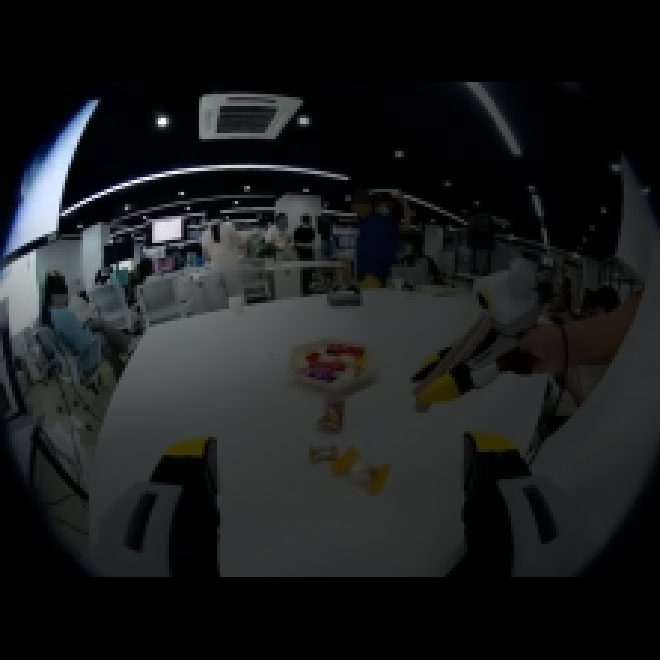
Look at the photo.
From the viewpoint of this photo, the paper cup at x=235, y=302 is 864 mm away.
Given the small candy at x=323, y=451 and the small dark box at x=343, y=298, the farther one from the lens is the small dark box.
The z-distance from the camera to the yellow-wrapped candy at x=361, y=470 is 252 mm.
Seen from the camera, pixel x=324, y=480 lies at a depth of 251 mm.
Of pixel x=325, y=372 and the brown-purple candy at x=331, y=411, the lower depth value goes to the brown-purple candy at x=331, y=411.
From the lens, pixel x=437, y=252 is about 5237 mm away.
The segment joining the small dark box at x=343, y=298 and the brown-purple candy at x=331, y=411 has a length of 743 mm.
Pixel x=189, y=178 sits 2898 mm from the camera.
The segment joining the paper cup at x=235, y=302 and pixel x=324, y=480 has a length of 815 mm.
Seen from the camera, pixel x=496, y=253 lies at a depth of 4321 mm.
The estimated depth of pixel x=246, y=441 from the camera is 305 mm.
